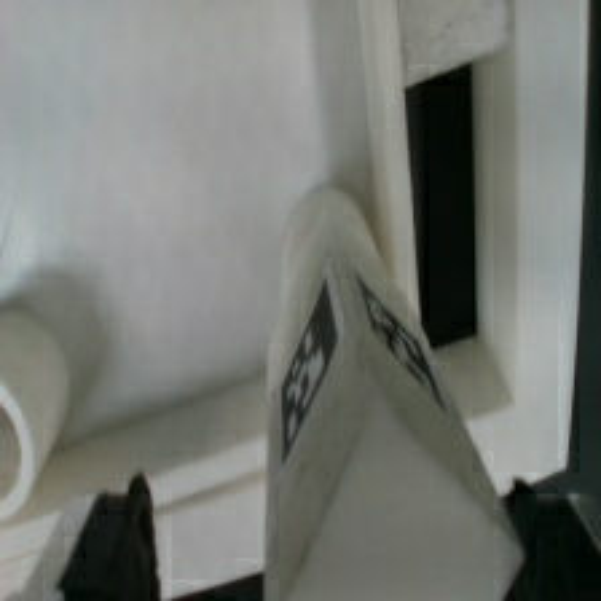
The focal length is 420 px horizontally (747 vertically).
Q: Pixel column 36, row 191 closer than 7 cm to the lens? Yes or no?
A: no
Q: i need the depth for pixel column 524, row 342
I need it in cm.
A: 13.7 cm
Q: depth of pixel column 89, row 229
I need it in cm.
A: 14.7 cm
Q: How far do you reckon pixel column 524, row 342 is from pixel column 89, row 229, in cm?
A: 14.7 cm
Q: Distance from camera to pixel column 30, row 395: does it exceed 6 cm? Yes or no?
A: yes
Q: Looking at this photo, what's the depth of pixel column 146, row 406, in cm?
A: 16.2 cm
